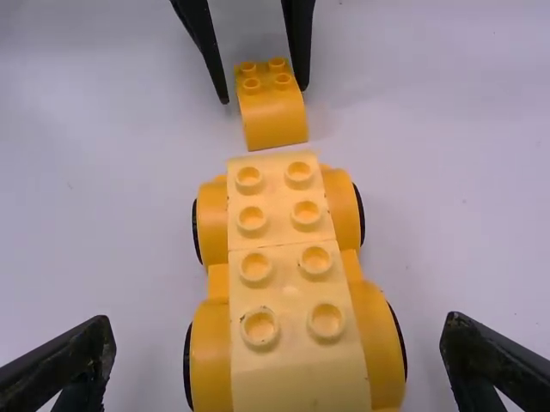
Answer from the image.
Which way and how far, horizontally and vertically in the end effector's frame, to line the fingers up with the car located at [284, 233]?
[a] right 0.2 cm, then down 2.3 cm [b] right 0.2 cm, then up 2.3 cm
b

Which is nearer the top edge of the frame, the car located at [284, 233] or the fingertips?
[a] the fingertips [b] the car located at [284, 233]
b

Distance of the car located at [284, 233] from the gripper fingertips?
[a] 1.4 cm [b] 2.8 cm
b

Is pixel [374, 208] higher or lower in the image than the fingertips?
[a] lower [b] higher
b

